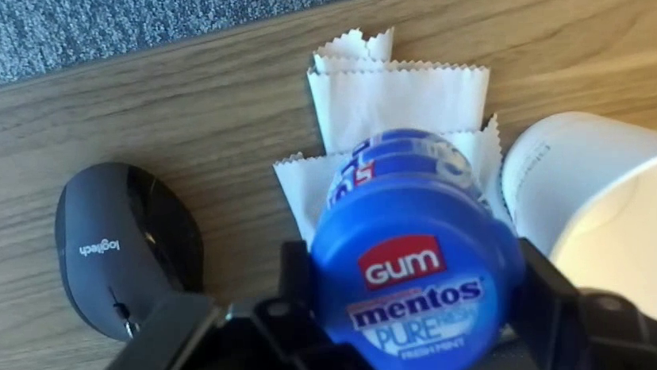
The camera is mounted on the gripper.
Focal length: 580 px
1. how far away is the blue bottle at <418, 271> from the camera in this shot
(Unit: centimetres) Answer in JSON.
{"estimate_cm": 14.0}
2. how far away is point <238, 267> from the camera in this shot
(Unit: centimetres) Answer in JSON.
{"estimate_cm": 29.8}
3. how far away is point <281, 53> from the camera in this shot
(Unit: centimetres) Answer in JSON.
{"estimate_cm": 26.3}
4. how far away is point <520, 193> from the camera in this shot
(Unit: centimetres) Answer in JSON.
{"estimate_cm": 23.7}
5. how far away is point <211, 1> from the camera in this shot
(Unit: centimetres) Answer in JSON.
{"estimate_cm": 96.7}
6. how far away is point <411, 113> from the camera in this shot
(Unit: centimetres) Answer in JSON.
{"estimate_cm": 26.5}
